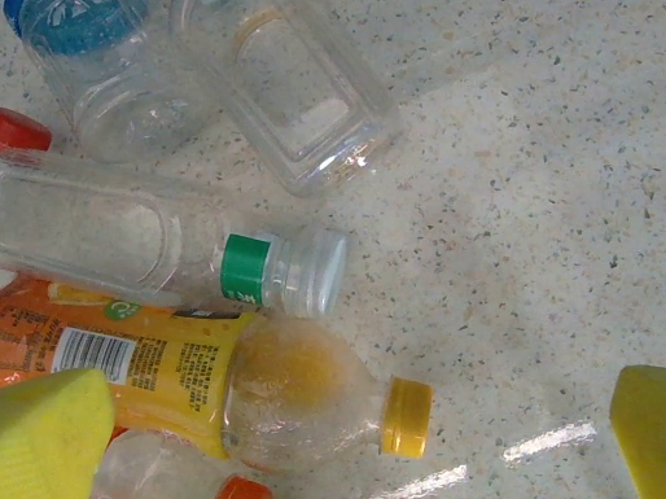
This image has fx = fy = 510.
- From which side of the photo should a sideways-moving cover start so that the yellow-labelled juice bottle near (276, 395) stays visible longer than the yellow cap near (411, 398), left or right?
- right
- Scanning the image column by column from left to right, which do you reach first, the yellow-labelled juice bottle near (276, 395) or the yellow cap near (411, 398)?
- the yellow-labelled juice bottle
